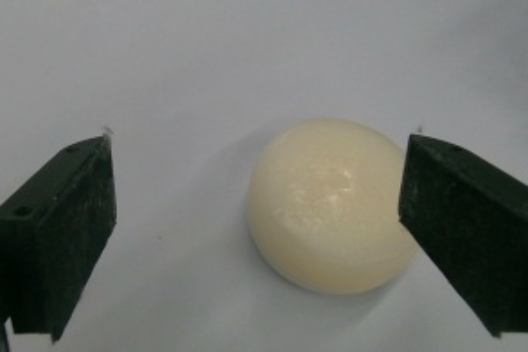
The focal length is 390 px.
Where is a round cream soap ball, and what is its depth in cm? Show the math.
Position in the image: (334, 241)
Endpoints: (317, 121), (340, 294)
Apparent size = √((340 − 317)² + (294 − 121)²) = 175 px
Actual size ≈ 6.4 cm
Distance from the camera = focal length × actual size / apparent size = 390 × 6.4 / 175 = 14.3 cm
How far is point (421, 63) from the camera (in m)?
0.230
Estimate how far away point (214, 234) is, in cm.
16.3
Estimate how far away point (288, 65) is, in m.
0.222
